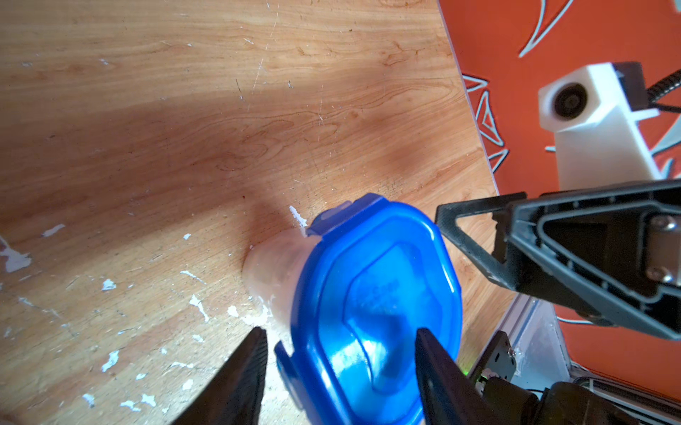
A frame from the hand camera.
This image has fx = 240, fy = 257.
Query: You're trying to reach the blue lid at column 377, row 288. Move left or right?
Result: right
